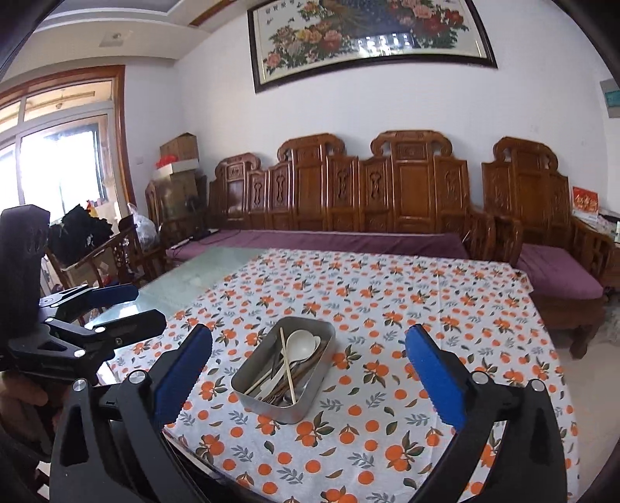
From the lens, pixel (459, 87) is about 96.8 cm away.
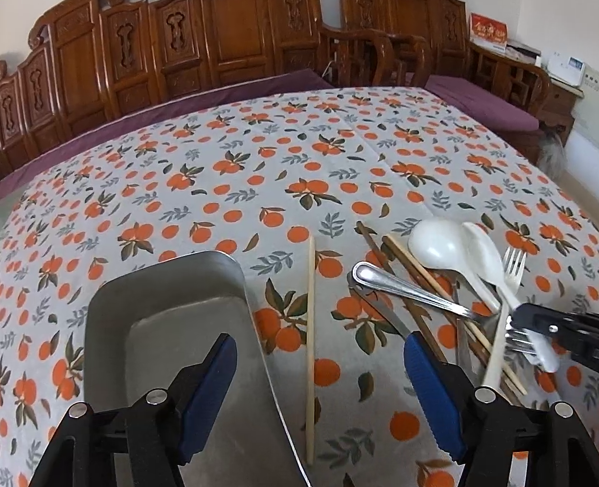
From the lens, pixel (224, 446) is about 15.4 cm away.
